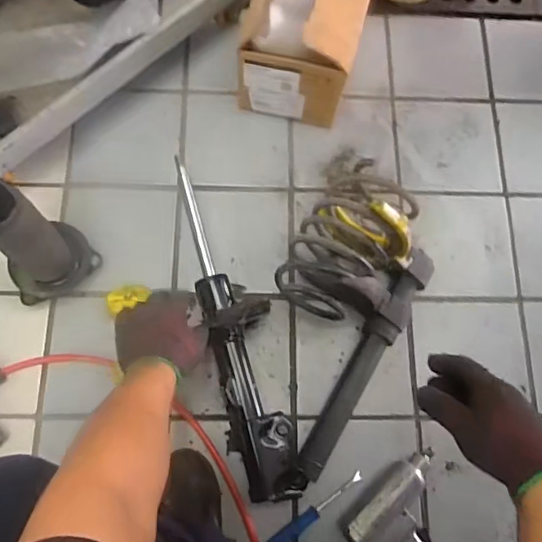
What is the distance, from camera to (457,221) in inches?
41.14

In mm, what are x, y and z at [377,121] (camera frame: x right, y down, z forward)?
(220, -309, 1148)

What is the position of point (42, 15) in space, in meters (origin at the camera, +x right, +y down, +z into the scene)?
(-0.423, -0.474, 1.031)

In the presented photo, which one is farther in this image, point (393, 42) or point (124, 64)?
point (393, 42)

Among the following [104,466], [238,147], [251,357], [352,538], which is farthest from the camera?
[238,147]

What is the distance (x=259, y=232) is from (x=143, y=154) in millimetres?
283

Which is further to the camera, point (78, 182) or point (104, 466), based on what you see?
point (78, 182)

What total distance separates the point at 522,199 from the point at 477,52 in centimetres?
34.9

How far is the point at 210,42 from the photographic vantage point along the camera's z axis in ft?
3.751

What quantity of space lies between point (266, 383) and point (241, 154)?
1.487ft

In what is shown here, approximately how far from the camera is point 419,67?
3.899 feet

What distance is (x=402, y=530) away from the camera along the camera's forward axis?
0.863m

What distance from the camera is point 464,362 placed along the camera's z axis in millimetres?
576

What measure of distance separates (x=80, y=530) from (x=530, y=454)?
396mm

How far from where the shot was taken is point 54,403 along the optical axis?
0.938 metres

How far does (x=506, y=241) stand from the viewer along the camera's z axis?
1080 mm

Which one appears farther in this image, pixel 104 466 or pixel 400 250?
pixel 400 250

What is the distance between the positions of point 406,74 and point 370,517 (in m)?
0.869

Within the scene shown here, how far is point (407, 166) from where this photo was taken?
111.0cm

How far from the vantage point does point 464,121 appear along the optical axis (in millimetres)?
1159

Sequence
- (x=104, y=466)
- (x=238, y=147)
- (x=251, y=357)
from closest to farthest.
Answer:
1. (x=104, y=466)
2. (x=251, y=357)
3. (x=238, y=147)

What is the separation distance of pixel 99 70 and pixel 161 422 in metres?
0.651

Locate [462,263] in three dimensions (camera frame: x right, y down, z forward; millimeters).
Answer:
(363, -15, 1057)
